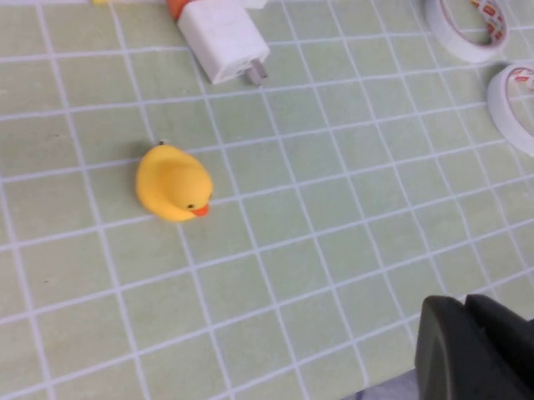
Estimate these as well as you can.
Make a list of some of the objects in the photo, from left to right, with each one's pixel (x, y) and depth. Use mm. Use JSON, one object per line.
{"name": "yellow rubber duck", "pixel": [172, 184], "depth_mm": 301}
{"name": "white USB charger", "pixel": [228, 44], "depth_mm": 355}
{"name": "white tape roll", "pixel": [438, 18], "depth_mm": 478}
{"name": "white tape roll", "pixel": [501, 112], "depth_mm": 472}

